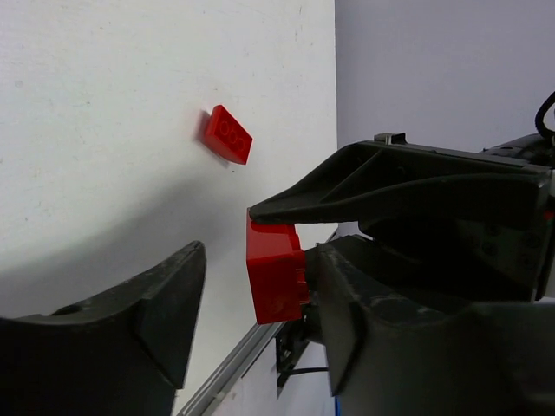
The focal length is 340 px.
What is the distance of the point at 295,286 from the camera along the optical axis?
14.1 centimetres

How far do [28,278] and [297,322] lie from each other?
442 millimetres

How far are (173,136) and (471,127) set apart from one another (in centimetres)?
58.9

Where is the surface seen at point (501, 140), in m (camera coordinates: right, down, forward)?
(0.429, -0.131, 0.626)

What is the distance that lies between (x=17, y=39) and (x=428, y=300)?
0.828 ft

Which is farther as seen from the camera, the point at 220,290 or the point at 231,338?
the point at 231,338

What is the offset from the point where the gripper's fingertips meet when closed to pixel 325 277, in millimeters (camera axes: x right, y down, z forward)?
(25, 7, -29)

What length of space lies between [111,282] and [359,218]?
190mm

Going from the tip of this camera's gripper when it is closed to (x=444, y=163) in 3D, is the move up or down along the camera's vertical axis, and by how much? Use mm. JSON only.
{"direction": "up", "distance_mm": 39}

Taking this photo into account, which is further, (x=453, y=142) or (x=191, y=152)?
(x=453, y=142)

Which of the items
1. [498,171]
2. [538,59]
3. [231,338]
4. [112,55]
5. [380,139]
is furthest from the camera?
[538,59]

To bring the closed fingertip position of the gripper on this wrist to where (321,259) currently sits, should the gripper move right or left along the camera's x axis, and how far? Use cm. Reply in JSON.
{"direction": "right", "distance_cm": 2.5}

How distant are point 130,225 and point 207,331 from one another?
160 mm

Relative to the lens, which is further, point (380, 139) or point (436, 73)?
point (436, 73)

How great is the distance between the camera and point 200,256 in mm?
147

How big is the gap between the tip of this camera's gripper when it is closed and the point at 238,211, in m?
0.246

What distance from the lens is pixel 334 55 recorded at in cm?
64.6

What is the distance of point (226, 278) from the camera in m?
0.385

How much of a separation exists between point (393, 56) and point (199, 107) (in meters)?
0.502

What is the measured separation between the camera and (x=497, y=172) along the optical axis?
0.437 feet

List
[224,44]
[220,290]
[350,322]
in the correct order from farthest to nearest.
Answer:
[220,290]
[224,44]
[350,322]

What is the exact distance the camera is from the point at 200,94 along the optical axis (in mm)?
318

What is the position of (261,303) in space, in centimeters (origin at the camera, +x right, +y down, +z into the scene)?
(-0.4, 3.9, 14.3)

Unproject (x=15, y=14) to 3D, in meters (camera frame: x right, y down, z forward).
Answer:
(-0.137, -0.105, 0.181)

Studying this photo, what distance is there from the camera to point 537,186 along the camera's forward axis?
12.2 cm

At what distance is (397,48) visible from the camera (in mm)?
651

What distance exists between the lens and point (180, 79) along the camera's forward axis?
0.293 m
